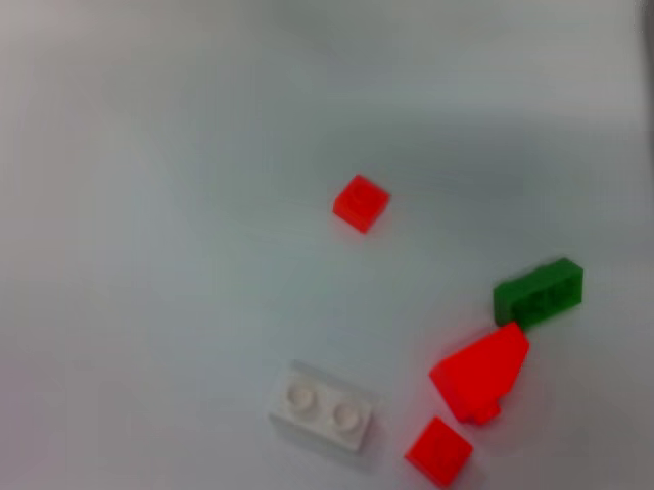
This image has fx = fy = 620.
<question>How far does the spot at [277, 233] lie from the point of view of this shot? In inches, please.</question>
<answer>About 9.2 in.</answer>
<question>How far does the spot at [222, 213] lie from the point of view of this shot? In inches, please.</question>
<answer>About 9.2 in.</answer>
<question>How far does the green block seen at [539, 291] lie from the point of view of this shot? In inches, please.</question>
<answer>About 8.6 in.</answer>
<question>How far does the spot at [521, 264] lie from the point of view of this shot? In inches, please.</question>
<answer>About 9.3 in.</answer>
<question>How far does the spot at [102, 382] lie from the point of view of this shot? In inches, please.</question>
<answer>About 8.1 in.</answer>
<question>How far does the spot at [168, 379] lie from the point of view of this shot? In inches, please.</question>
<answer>About 8.2 in.</answer>
